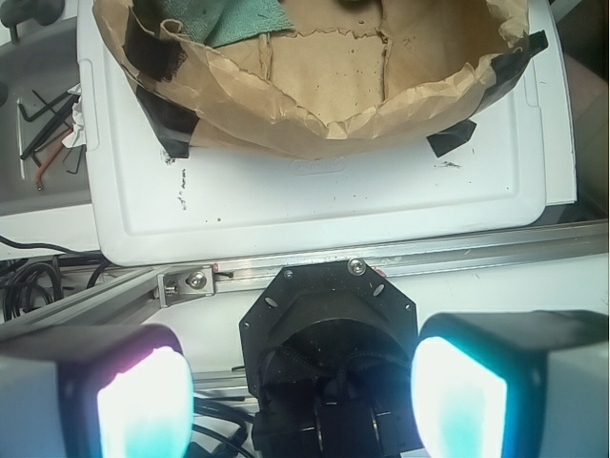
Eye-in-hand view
I'm checking: the spot at pixel column 264, row 268 further than 40 cm from the camera? Return a boolean.
Answer: false
Give the depth of the metal rail near column 400, row 256 relative to the camera.
Answer: approximately 27.1 cm
14 cm — is the white tray near column 334, row 200 closer than that to the camera? Return a boolean.
Answer: false
How far into the scene is the spot at pixel column 507, row 81, counting from the camera?
Answer: approximately 15.0 cm
What's the straight distance from the spot at pixel column 264, row 268 over to the white tray near column 334, row 200?
Answer: approximately 8.4 cm
Is the paper bag near column 286, row 110 nearer than 9 cm to the camera or not? Return a boolean.
Answer: false
Please estimate how far the paper bag near column 286, row 110 lies from the spot at pixel column 399, row 110.
Answer: approximately 5.3 cm
Say the depth of the spot at pixel column 374, row 95.
Answer: approximately 27.2 cm
